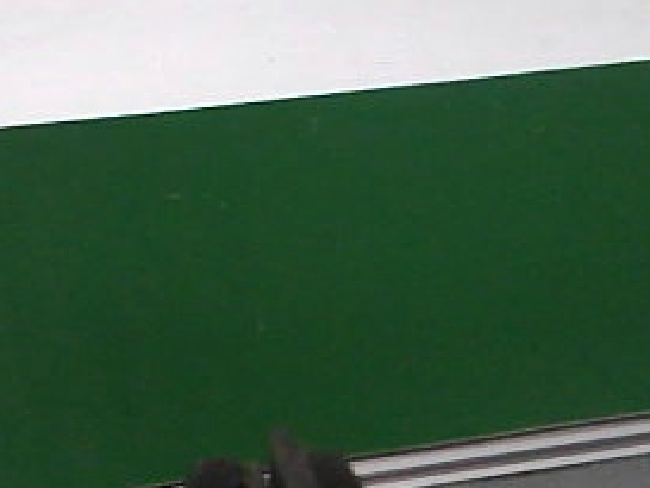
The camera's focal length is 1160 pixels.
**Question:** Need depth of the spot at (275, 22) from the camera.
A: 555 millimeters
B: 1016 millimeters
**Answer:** A: 555 millimeters

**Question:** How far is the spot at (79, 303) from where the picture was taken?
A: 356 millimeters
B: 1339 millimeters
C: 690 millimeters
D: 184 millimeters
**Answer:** A: 356 millimeters

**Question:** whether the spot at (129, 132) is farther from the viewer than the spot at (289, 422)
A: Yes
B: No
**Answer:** A: Yes

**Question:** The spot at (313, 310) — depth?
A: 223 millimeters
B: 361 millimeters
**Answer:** B: 361 millimeters

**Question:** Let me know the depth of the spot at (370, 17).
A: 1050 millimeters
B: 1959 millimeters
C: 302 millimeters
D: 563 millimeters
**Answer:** D: 563 millimeters

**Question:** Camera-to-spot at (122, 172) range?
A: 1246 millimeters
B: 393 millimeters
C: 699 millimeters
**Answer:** B: 393 millimeters

